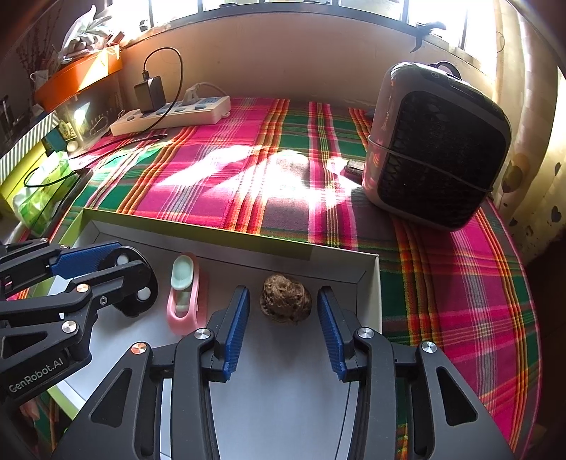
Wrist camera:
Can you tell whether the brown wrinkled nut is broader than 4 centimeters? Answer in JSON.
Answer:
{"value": false}
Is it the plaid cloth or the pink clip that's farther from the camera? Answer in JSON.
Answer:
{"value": "plaid cloth"}
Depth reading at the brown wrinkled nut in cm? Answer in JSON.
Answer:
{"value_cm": 10.5}
